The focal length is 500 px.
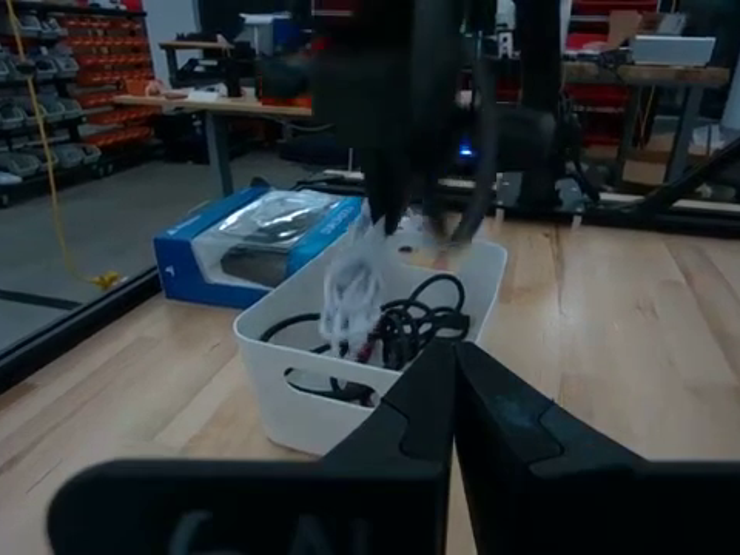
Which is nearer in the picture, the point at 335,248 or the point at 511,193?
the point at 335,248

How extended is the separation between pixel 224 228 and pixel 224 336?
115 mm

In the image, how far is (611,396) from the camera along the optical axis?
1.157ft

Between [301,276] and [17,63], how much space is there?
4595 millimetres

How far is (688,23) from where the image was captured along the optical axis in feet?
7.72

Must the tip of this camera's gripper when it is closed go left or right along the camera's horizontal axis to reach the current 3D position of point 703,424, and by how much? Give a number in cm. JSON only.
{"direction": "right", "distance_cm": 21.2}

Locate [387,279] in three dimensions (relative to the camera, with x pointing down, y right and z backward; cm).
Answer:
(0.2, 1.6, -44.2)

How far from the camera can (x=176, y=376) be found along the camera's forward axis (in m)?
0.39

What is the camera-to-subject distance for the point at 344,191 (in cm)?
82.0

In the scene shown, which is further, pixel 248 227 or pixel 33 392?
pixel 248 227

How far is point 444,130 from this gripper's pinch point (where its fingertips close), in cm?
20.0

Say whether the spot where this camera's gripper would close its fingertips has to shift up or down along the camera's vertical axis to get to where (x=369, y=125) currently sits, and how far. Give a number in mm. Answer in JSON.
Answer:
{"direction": "up", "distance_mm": 94}

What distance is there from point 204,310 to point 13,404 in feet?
0.53

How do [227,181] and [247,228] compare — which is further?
[227,181]

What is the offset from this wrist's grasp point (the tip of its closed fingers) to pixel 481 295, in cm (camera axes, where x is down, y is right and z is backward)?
(-0.5, 7.3, -30.0)

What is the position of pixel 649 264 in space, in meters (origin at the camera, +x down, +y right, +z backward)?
(-0.016, 0.335, -0.569)

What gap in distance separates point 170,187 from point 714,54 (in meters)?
3.85

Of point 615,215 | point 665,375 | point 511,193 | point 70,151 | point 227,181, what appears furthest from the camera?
point 70,151

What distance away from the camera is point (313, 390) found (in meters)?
0.28

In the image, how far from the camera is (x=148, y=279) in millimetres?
510

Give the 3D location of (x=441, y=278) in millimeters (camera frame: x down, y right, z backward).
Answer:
(1, 61, -417)

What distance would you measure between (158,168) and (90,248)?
6.519ft

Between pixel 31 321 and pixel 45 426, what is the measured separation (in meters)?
2.35

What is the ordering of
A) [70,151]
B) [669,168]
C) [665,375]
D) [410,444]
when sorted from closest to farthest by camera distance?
[410,444] → [665,375] → [669,168] → [70,151]

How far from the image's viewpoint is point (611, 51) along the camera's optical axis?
6.552 ft

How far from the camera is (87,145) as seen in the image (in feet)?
14.27

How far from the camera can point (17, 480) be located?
0.998 ft
